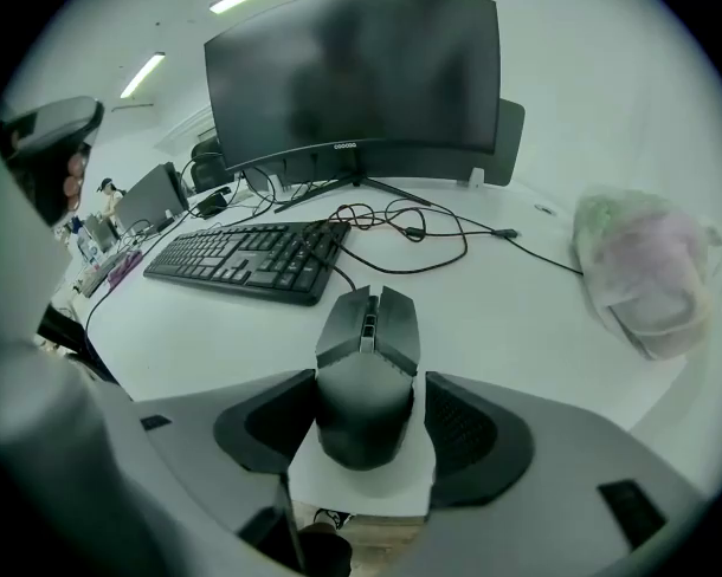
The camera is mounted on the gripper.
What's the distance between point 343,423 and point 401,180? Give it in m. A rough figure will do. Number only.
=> 0.55
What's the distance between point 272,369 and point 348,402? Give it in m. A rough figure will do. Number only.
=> 0.08
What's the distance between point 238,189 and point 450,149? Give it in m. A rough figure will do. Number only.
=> 0.79
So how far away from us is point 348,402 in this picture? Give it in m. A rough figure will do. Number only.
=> 0.08
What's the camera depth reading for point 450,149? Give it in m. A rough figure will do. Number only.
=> 0.28
